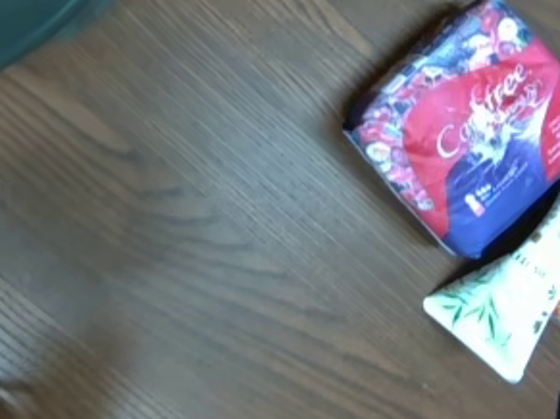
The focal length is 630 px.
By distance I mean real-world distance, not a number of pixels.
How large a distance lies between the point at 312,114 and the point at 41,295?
8.58 inches

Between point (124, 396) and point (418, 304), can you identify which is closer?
point (124, 396)

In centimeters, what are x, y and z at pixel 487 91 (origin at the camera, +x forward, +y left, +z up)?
(39.1, -12.6, 7.3)

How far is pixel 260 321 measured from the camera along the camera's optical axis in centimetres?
43.7

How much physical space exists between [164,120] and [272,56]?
85 millimetres

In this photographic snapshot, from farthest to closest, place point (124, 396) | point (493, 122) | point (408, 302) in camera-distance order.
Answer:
point (408, 302), point (124, 396), point (493, 122)

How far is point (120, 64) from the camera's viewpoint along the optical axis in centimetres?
39.7

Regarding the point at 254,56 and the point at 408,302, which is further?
the point at 408,302

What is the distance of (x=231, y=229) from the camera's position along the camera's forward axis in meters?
0.426

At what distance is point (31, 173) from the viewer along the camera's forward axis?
1.291 ft

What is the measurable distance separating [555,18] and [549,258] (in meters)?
0.175

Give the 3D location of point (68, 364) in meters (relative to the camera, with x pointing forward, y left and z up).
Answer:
(0.413, 0.141, -0.103)

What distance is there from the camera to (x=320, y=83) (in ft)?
1.402

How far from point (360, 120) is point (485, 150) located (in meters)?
0.079

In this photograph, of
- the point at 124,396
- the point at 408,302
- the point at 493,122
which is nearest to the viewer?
the point at 493,122

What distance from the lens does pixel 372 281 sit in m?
0.451

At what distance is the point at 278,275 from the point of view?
43.6 centimetres

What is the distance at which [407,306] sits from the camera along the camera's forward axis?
45.9cm

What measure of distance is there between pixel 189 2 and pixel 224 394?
0.267m

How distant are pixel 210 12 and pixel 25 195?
0.562 feet

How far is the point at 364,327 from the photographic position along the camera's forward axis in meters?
0.454

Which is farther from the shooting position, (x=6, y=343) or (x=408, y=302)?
(x=408, y=302)

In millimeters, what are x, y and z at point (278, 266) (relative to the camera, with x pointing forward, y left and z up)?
(436, 2, -38)
